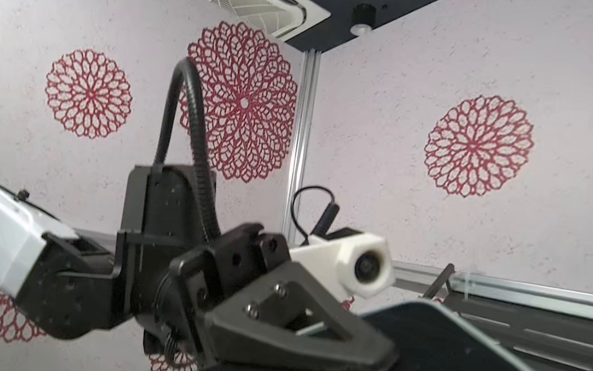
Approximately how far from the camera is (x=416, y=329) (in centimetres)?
17.6

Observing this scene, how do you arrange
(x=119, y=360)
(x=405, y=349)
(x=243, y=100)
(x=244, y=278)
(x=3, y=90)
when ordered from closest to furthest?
1. (x=405, y=349)
2. (x=244, y=278)
3. (x=3, y=90)
4. (x=119, y=360)
5. (x=243, y=100)

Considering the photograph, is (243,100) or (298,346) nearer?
(298,346)

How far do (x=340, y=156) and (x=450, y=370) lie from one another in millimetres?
813

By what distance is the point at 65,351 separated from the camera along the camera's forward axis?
640mm

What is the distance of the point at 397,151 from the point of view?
0.85m

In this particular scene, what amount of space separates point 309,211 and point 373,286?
0.73 meters

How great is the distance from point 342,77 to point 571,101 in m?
0.47

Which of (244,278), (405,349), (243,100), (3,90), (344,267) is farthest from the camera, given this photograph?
(243,100)

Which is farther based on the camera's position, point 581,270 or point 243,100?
point 243,100

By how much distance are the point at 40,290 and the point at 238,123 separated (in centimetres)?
71.9

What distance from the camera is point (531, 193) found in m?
0.67

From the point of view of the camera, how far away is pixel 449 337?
167 mm

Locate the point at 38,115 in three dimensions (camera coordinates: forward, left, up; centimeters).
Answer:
(61.0, 48.3, 12.5)

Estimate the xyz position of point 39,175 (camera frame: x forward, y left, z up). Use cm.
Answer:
(61.0, 48.1, 1.8)

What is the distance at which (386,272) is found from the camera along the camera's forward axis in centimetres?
26.5

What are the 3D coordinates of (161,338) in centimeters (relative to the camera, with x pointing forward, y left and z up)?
(24.0, 9.3, -9.8)

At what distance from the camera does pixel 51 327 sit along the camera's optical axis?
0.24m

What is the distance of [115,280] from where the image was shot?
244 millimetres

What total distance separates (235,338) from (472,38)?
77.6cm

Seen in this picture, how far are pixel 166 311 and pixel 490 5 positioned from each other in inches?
31.17

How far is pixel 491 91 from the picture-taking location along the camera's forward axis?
0.75 metres

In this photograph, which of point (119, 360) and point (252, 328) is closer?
point (252, 328)
